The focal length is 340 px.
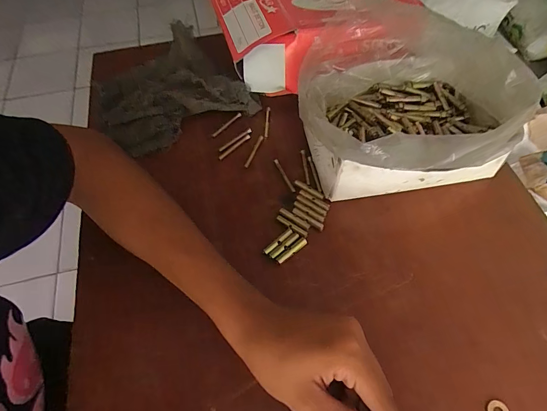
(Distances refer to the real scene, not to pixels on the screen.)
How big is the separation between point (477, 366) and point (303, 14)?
1.320 feet

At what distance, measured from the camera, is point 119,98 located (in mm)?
418

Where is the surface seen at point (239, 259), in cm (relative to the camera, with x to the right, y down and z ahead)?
(-3.4, 5.4, 33.6)

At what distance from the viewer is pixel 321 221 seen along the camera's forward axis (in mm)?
350

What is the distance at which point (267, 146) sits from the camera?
0.408 metres

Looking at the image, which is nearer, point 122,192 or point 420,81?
point 122,192

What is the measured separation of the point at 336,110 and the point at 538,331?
29.2 centimetres

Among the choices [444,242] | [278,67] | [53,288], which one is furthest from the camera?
[53,288]

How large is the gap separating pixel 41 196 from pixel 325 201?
10.53 inches

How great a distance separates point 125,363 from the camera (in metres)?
0.295

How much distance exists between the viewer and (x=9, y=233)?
30.5 cm

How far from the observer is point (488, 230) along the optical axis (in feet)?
1.158

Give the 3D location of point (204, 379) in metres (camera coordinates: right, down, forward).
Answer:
(-0.058, 0.148, 0.289)

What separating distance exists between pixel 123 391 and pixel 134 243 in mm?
125

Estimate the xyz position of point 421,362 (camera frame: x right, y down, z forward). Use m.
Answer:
(0.127, 0.134, 0.291)

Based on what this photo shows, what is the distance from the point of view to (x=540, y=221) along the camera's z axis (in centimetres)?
35.7

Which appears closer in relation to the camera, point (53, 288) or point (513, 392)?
point (513, 392)

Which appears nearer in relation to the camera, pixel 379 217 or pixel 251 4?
pixel 379 217

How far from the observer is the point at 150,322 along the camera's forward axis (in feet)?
1.013

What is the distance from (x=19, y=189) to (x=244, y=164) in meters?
0.212

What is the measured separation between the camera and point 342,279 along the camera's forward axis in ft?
1.076

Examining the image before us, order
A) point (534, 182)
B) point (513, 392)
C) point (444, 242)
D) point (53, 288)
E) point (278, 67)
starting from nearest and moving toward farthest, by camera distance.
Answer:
point (513, 392) → point (444, 242) → point (278, 67) → point (534, 182) → point (53, 288)
